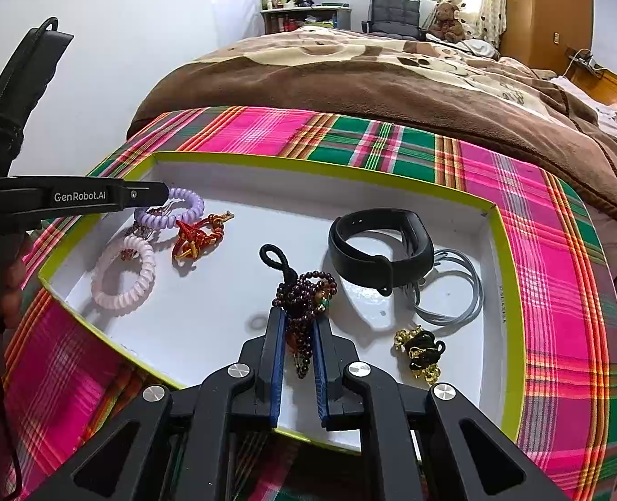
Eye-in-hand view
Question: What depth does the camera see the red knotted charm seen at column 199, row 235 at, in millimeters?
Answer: Approximately 167 millimeters.

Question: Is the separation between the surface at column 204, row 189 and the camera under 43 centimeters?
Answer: Yes.

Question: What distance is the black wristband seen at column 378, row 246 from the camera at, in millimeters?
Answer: Approximately 169 millimeters.

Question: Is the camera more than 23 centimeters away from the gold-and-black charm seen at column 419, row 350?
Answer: No.

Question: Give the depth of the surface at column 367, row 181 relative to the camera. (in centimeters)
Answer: Approximately 17.3 centimeters.

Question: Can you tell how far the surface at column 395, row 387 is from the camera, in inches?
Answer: Approximately 2.7 inches.

